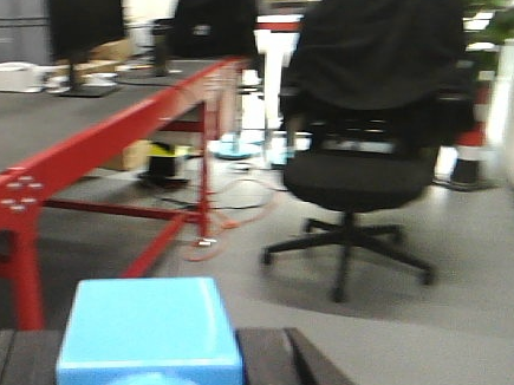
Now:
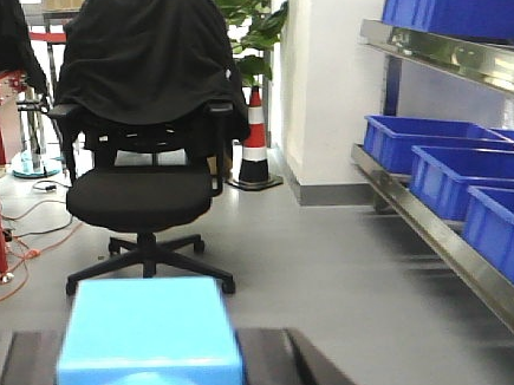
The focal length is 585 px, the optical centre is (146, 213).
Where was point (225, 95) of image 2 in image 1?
[456, 85]
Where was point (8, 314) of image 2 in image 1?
[206, 273]
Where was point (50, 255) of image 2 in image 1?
[246, 228]
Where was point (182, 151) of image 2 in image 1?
[396, 140]
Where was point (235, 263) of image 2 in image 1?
[437, 257]
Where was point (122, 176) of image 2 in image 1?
[337, 158]
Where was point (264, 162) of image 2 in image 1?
[479, 163]
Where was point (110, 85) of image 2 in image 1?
[334, 71]
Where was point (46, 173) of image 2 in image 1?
[243, 155]
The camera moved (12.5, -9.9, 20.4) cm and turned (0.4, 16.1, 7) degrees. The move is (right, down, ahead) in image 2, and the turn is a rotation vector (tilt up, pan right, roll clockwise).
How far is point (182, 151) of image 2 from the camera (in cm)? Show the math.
Match in image 1: (396, 140)
Lens distortion: small
Corrected for the turn = (396, 140) rotated by (-0.4, -16.1, -7) degrees = (209, 131)
Shift in x = 209 − 182 = 27 px
Pixels from centre = 209 − 146 = 63 px
Depth = (focal length × move right − pixels from centre × move ahead) ÷ shift = (585 × 12.5 − 63 × 20.4) ÷ 27 = (7312.5 − 1285.2) ÷ 27 = 6027.3 ÷ 27 = 223.2 cm
